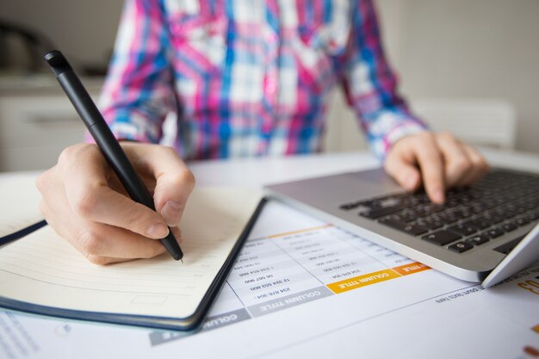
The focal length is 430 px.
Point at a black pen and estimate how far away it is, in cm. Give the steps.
Pixel: (105, 139)
Endpoints: (50, 52), (181, 258)
Span in pixels = √((181 - 50)² + (258 - 52)²) = 244 px
Physical span ≈ 14.5 cm
Depth = focal length · physical span / span in pixels = 430 · 14.5 / 244 = 25.6 cm
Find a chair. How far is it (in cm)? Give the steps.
Pixel: (471, 120)
Endpoints: (411, 107), (515, 129)
Span in pixels = √((515 - 411)² + (129 - 107)²) = 106 px
Physical span ≈ 28.0 cm
Depth = focal length · physical span / span in pixels = 430 · 28.0 / 106 = 113.6 cm
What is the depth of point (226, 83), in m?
0.61
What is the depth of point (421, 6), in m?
1.62
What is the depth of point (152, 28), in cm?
56.2
